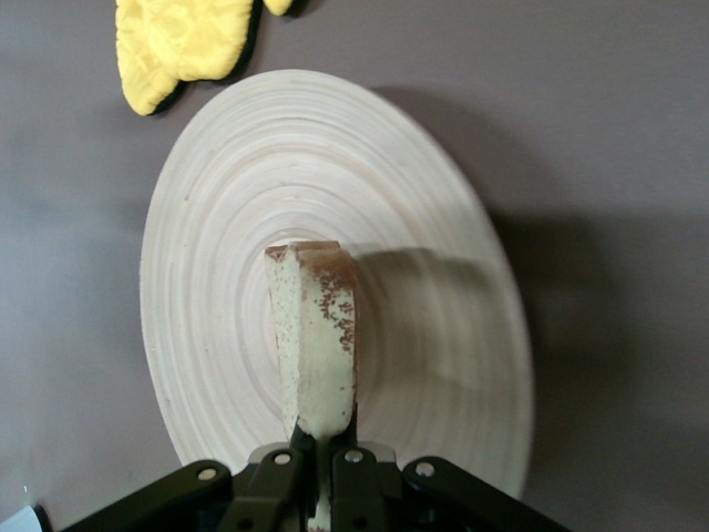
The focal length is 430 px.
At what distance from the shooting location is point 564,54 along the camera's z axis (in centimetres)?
17.6

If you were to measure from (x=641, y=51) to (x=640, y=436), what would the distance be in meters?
0.151

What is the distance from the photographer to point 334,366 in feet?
0.422

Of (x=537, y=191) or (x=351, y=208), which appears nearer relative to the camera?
(x=537, y=191)

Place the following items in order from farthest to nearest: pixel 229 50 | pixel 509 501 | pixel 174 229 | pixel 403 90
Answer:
pixel 174 229
pixel 229 50
pixel 403 90
pixel 509 501

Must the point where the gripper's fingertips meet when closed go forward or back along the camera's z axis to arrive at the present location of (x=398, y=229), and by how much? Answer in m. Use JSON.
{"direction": "forward", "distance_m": 0.044}

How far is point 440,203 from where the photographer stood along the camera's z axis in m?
0.180

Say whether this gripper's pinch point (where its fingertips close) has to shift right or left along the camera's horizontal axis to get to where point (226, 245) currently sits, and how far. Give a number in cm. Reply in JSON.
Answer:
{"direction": "left", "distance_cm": 8.0}

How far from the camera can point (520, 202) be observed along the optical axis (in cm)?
19.4

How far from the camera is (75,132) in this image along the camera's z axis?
1.614 ft

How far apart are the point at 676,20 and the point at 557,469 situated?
18.7 centimetres

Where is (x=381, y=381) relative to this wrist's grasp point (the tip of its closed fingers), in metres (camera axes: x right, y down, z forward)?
(0.024, 0.003, 0.072)

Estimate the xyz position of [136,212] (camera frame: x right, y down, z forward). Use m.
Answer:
(-0.218, -0.055, 0.421)

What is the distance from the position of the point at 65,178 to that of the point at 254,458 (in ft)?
1.788

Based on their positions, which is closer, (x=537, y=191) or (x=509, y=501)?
(x=509, y=501)

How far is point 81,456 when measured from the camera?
599mm

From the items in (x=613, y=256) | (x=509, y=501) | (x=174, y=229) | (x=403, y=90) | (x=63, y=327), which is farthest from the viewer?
(x=63, y=327)

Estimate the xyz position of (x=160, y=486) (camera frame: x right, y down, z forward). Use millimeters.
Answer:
(-49, 54, 105)

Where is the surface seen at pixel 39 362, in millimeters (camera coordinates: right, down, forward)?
(-507, 152, 678)

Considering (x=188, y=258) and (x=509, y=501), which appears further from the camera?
(x=188, y=258)

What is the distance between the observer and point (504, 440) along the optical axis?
17.0 centimetres

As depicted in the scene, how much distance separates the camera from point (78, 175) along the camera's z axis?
50.1 cm

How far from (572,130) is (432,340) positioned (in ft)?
0.363

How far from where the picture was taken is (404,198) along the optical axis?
0.197 m

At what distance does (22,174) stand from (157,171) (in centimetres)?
40.2

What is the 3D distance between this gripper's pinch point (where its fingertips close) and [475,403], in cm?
6.5

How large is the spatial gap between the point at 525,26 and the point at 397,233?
10.6cm
